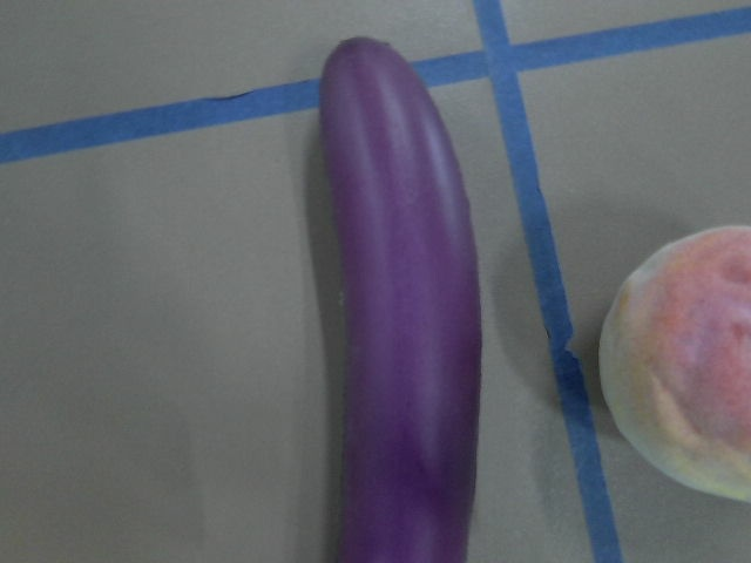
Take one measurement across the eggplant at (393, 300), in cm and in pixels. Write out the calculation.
True span ~ 4.0 cm
Endpoints: (344, 302), (477, 297)
Span in pixels = sqrt((477 - 344)**2 + (302 - 297)**2) = 133 px
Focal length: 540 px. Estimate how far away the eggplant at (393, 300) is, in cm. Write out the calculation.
Depth = focal length * true span / span in pixels = 540 * 4.0 / 133 = 16.2 cm
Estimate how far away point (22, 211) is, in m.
0.18
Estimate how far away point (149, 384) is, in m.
0.18
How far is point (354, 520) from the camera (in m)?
0.16
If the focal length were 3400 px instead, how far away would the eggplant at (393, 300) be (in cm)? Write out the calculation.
Depth = focal length * true span / span in pixels = 3400 * 4.0 / 133 = 102.3 cm
